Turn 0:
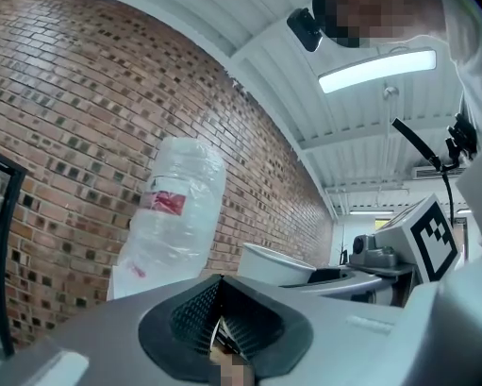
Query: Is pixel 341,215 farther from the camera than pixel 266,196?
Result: Yes.
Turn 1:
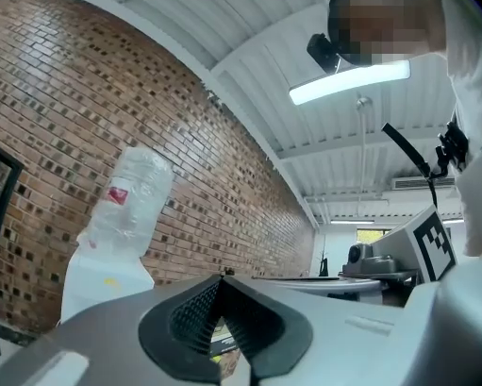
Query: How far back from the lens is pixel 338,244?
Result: I'd say 3.90 m.
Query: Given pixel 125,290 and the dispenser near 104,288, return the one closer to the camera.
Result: The closer one is the dispenser near 104,288.
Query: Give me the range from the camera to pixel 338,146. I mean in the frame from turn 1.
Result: The camera is 1.90 m from pixel 338,146.
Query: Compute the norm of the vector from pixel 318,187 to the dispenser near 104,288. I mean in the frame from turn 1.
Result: Somewhere around 3.71 m.
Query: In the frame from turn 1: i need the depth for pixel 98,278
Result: It's about 0.24 m away.
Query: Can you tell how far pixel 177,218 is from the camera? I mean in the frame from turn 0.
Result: Depth: 0.31 m.
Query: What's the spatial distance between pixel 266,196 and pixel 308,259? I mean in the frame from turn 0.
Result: Estimated: 1.67 m.
